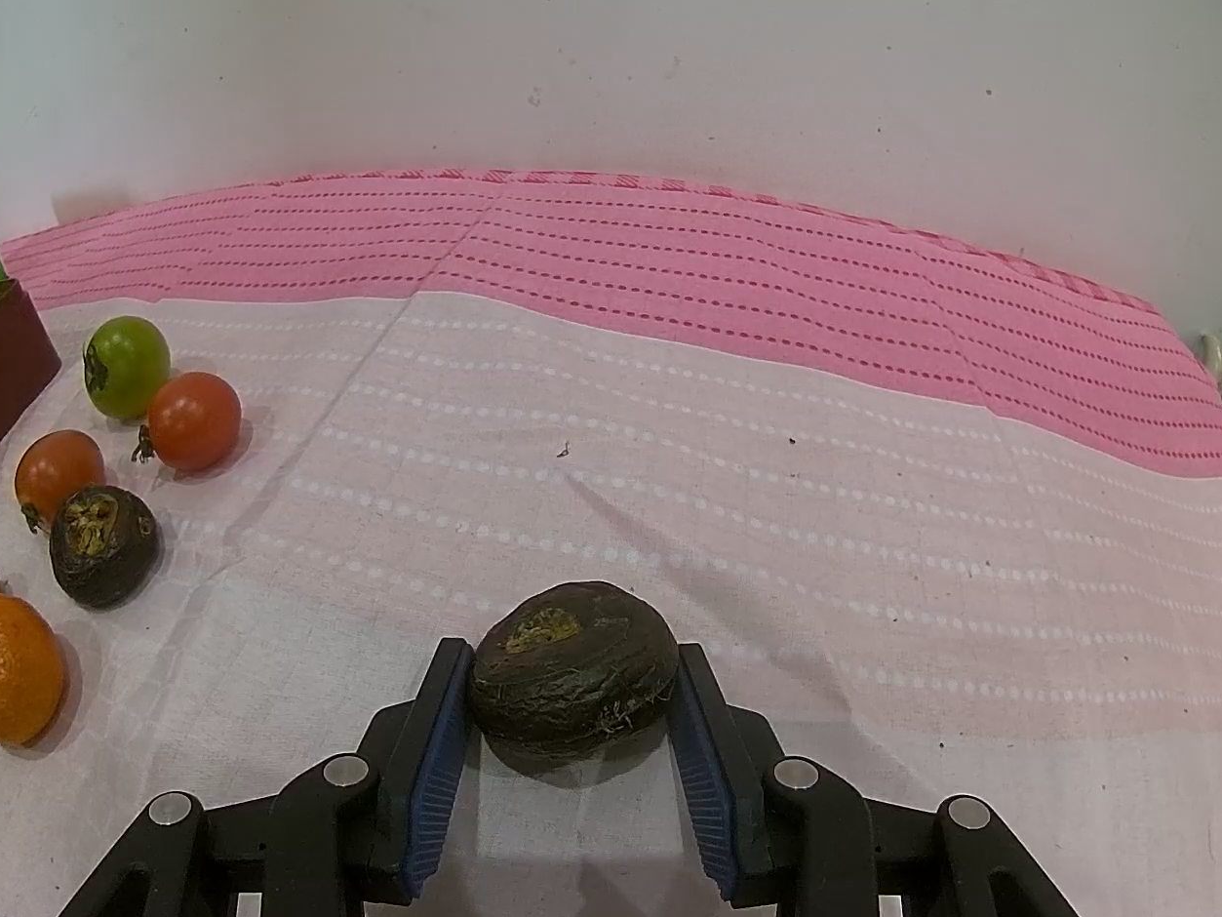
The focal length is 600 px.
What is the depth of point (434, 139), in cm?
30.9
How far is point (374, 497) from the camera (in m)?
0.158
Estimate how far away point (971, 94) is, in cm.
22.3
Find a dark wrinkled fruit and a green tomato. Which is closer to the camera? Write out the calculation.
Dark wrinkled fruit: at (572, 671), depth ≈ 9.9 cm
Green tomato: at (128, 354), depth ≈ 16.4 cm
Comparison: 9.9 < 16.4
Closer: dark wrinkled fruit
